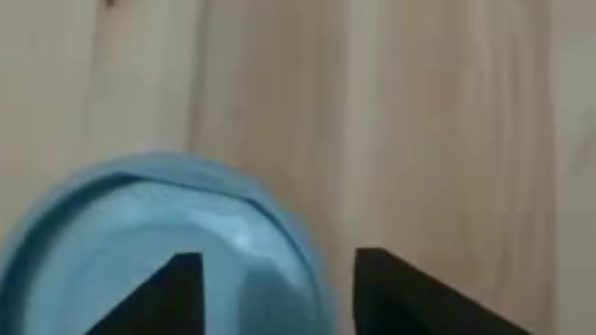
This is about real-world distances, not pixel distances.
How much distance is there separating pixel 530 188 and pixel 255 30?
0.068 metres

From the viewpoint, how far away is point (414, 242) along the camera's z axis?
152mm

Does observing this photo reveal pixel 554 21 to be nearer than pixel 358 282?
No

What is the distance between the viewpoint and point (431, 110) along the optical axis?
0.158 meters

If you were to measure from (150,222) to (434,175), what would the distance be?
0.061m

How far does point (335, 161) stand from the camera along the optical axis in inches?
6.18

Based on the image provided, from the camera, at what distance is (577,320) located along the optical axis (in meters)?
0.147

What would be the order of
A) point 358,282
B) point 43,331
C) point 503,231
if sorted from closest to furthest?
point 358,282 < point 43,331 < point 503,231

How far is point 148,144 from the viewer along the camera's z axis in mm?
160

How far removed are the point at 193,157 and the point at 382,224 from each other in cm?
4.3

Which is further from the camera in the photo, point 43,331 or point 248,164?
point 248,164

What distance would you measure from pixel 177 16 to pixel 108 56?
0.019 m

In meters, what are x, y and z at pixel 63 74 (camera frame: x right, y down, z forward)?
(-0.056, -0.022, 0.165)

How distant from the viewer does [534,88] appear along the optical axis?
0.158m

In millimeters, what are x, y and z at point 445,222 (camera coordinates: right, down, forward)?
(29, 11, 153)

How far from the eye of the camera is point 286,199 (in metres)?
0.156

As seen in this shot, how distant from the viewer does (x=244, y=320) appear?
127mm
